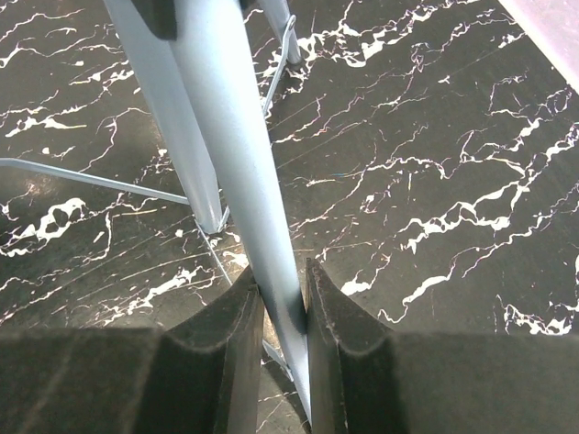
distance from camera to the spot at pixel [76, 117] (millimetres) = 319
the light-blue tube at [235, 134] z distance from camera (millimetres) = 72
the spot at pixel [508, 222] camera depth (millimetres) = 347
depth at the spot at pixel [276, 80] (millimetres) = 354
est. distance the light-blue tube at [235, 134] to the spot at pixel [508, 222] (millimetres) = 355
